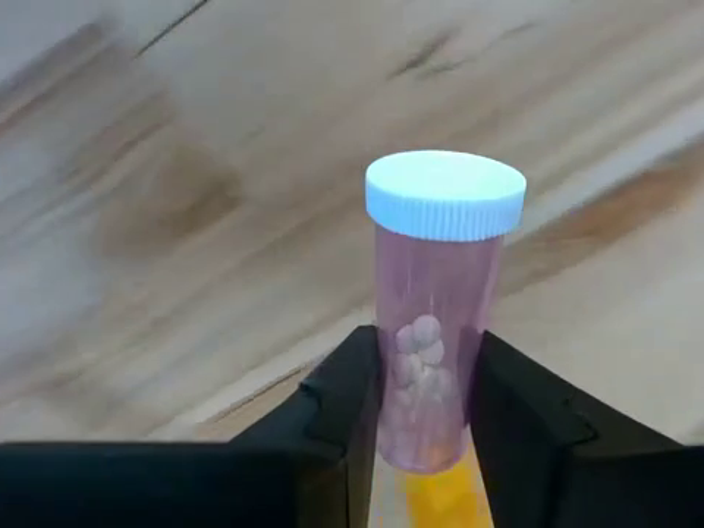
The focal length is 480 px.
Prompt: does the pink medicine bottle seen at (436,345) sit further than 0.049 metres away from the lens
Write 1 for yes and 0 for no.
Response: 1

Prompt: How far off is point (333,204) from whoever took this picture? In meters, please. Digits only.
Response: 0.111

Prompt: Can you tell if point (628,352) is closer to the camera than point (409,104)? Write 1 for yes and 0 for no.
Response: 0

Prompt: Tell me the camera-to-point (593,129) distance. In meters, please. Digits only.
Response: 0.109

